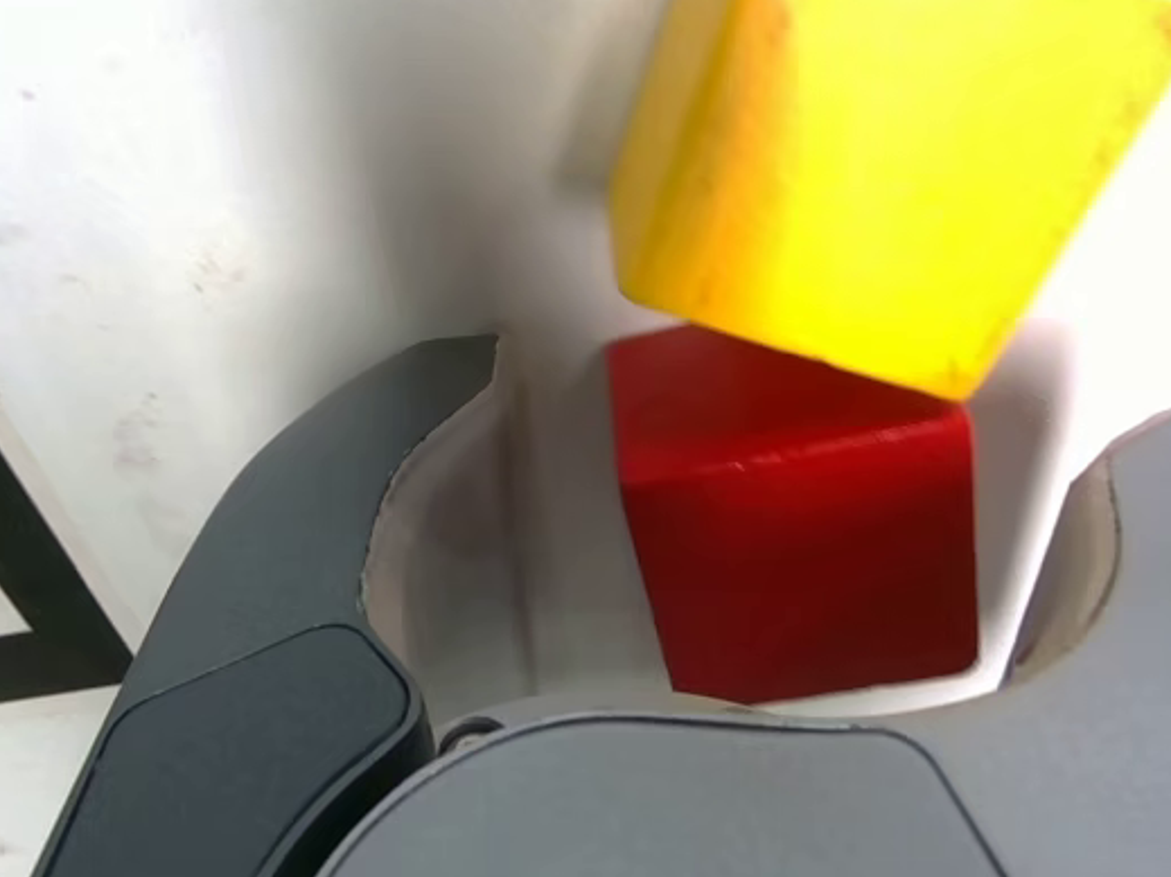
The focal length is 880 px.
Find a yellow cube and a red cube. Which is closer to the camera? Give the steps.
Yellow cube: at (887, 109), depth: about 7.9 cm
Red cube: at (797, 492), depth: about 10.3 cm
Depths: 7.9 < 10.3
Closer: yellow cube
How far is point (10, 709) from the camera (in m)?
0.192
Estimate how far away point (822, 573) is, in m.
0.108
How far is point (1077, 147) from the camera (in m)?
0.079
